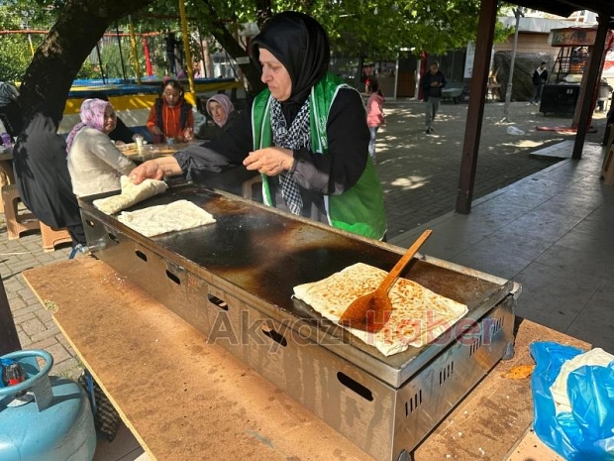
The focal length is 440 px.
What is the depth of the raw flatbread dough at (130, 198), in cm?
222.1
